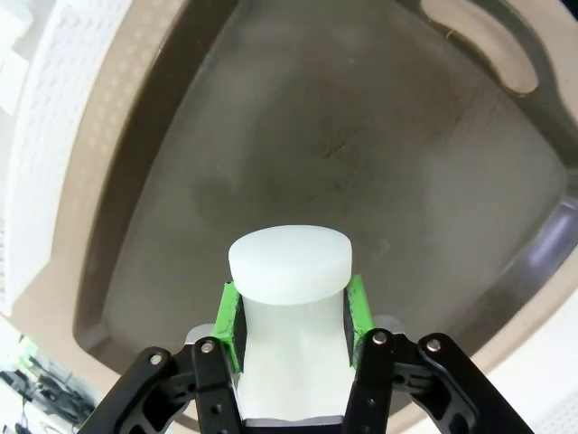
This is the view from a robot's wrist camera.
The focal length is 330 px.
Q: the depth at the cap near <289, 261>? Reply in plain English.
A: 125 millimeters.
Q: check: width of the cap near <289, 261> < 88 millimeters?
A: yes
